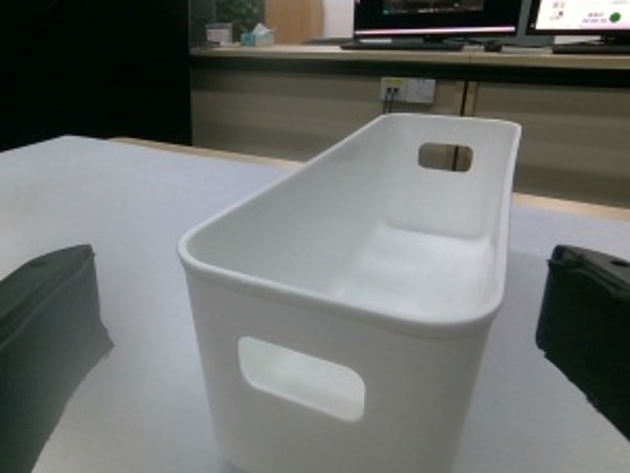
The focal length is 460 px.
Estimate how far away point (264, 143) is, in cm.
181.5
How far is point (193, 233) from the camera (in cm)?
15.6
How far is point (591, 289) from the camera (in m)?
0.083
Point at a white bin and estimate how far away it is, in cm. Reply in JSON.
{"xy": [346, 268], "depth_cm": 31.8}
